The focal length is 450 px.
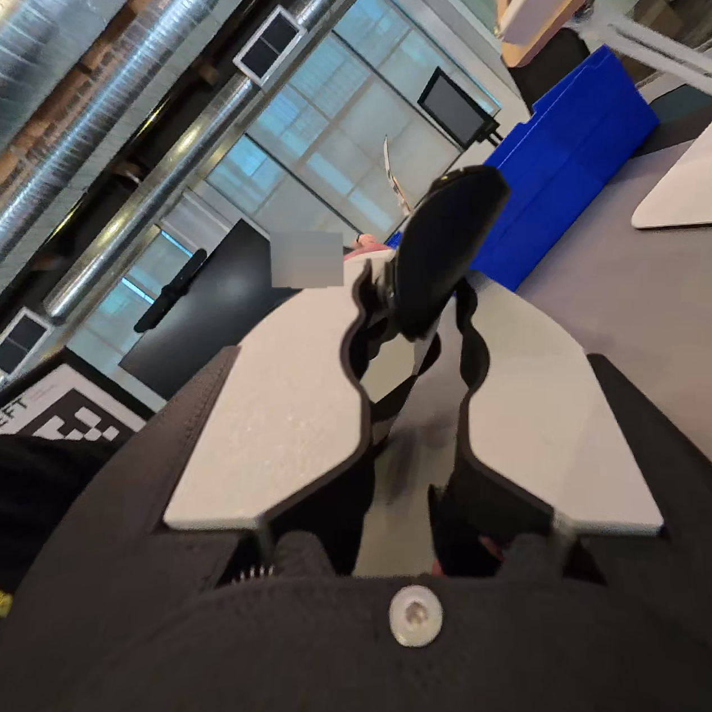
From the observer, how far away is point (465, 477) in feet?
0.25

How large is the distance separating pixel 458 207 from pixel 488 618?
0.250 ft

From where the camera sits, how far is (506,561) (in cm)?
5.9

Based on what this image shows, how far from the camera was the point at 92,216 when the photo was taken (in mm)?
4891

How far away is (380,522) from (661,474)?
33.6cm

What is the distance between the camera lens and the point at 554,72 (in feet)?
3.97

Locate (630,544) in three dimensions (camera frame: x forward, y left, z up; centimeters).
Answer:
(6.0, -3.7, -2.5)

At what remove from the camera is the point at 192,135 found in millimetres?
4428

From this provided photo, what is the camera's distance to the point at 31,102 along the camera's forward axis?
2648 millimetres

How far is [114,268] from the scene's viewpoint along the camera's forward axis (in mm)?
5169

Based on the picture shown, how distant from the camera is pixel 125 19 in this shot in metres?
3.19

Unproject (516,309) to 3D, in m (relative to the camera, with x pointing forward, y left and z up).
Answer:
(0.102, -0.039, 0.011)

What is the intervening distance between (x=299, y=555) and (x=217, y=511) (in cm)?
1.4

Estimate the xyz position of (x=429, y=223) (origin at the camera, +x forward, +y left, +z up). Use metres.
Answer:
(0.097, -0.017, 0.030)

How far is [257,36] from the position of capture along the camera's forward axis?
13.177 ft
